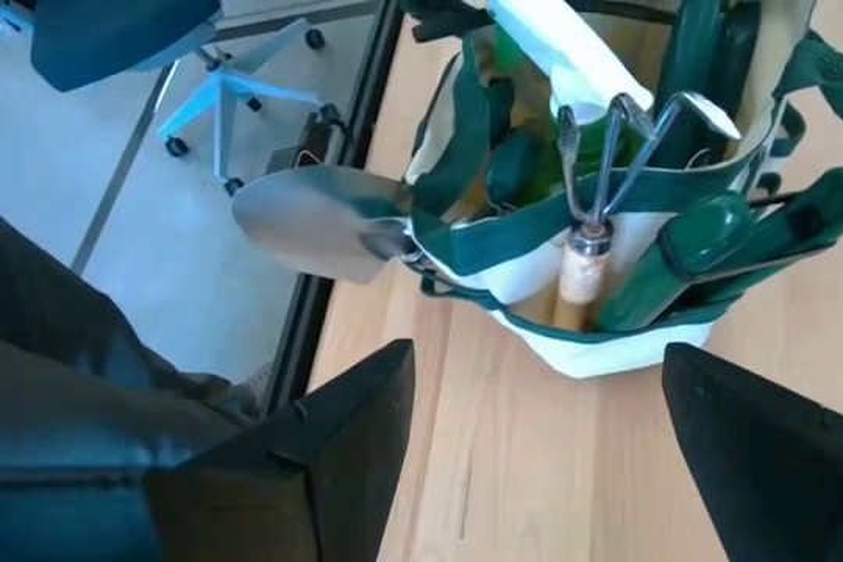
I'm trying to figure out which is farther from the gripper's fingertips, the green spray bottle @ x=581, y=66 or the fork @ x=589, y=239. Which is it? green spray bottle
From the trowel blade @ x=313, y=219, is the green spray bottle @ x=581, y=66 down or up in the frame? up
Horizontally, does moving the gripper right lead away from the trowel blade @ x=313, y=219? yes
